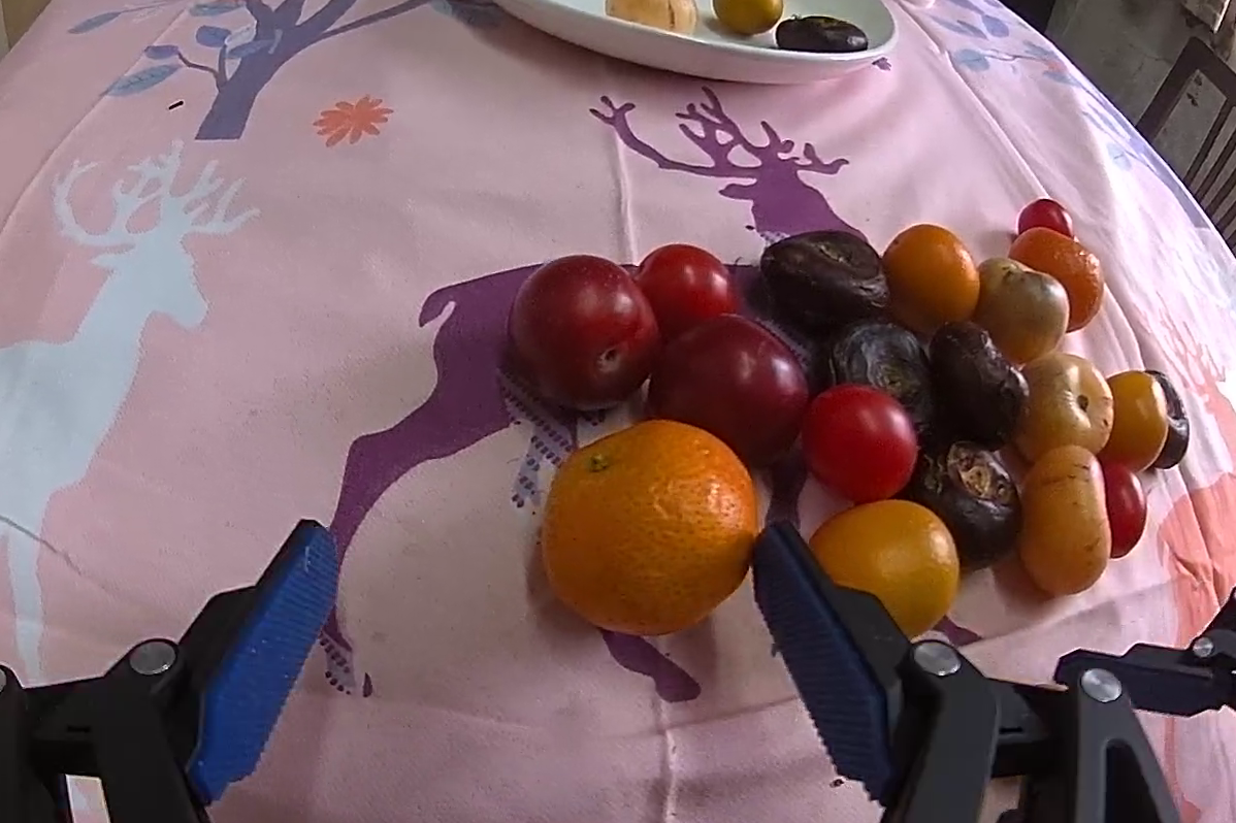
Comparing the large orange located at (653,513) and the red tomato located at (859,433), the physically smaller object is the red tomato.
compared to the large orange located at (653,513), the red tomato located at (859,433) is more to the right in this shot.
